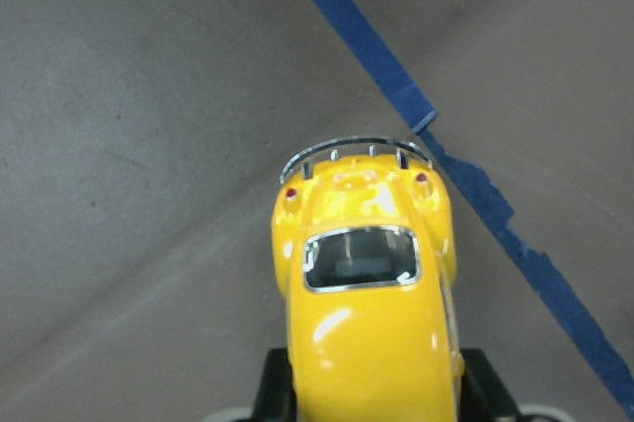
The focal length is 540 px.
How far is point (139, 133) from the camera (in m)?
0.179
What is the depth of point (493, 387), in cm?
13.1
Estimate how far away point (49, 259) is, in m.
0.184
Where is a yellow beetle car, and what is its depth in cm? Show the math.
Pixel: (364, 250)
Opposite edges: (286, 307), (451, 296)
Size in the image = sqrt((451 - 286)^2 + (307 - 296)^2) = 165 px
True size: about 4.0 cm
Depth = focal length * true size / size in the image = 540 * 4.0 / 165 = 13.1 cm
